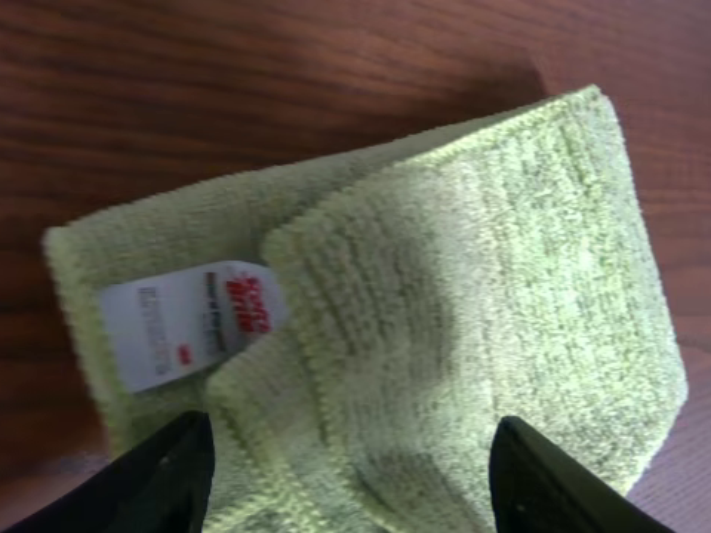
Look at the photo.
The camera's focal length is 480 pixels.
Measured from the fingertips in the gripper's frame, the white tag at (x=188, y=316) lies 3.0 cm to the left, 2.4 cm up and 0.7 cm forward.
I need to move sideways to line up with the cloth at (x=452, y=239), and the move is 2.5 cm to the right.
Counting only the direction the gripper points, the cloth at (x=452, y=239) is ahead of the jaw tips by 3.3 cm.
